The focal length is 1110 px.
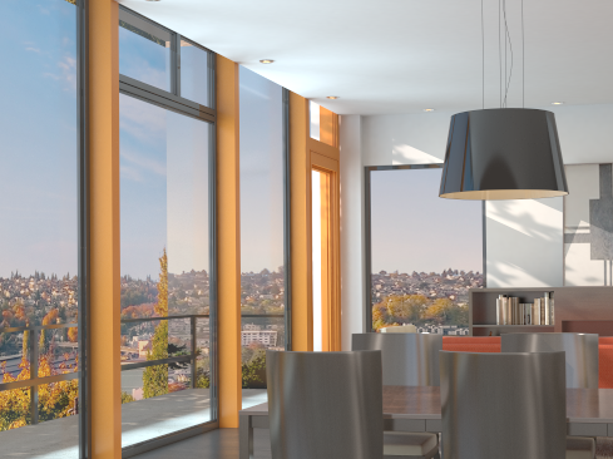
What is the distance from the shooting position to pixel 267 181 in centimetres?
1097

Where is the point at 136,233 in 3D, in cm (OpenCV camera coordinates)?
(-125, 3, 825)

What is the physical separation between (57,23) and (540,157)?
12.6 ft

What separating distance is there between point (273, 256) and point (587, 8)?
440 cm

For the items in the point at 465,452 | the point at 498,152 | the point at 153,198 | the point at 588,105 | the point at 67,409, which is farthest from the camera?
the point at 588,105

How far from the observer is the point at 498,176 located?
4.56 metres

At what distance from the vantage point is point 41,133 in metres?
7.06

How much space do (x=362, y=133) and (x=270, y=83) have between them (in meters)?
2.01

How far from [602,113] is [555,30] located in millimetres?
3727

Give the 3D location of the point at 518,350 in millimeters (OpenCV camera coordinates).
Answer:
(1053, 601, 5465)

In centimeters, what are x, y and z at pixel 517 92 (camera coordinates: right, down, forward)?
(214, -139, 1122)

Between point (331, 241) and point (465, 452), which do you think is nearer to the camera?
point (465, 452)

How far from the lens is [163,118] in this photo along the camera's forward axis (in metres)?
8.75

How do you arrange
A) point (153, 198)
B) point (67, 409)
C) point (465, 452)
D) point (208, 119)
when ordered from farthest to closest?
point (208, 119), point (153, 198), point (67, 409), point (465, 452)

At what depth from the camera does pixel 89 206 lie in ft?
24.7

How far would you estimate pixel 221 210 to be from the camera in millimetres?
9643

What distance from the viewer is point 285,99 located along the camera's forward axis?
1151 centimetres

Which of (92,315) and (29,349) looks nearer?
(29,349)

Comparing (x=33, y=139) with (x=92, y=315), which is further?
(x=92, y=315)

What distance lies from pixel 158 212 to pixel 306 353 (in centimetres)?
460

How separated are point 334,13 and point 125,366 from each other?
2933mm

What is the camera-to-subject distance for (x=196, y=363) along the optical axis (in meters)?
9.21

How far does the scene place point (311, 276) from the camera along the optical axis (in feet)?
38.0
